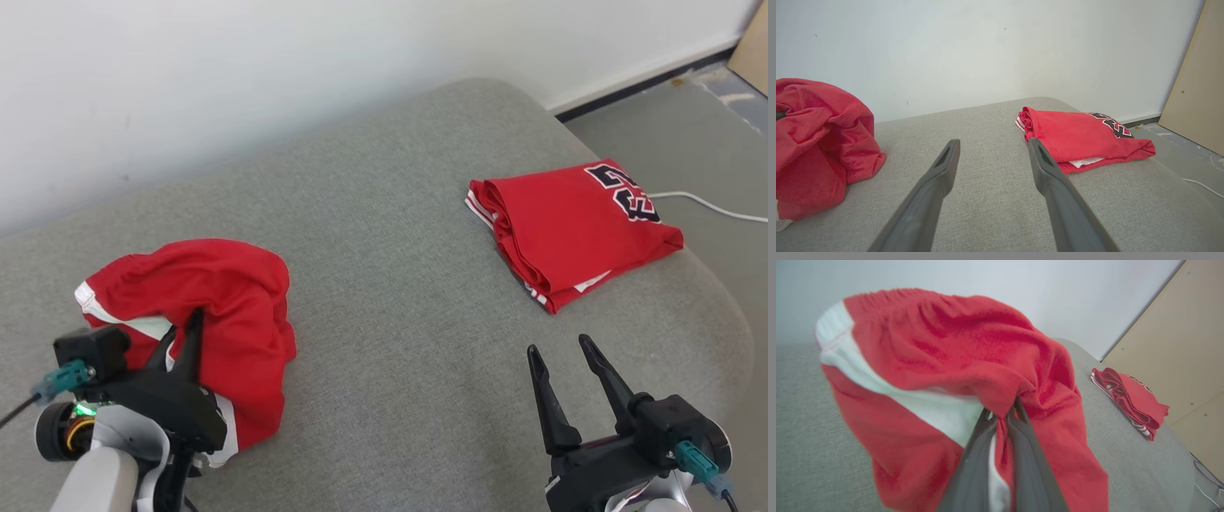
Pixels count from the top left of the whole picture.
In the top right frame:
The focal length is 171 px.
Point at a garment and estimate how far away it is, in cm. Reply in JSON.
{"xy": [818, 139], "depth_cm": 19.9}
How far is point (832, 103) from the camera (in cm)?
21.7
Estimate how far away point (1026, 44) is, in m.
0.602
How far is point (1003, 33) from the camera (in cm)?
57.0
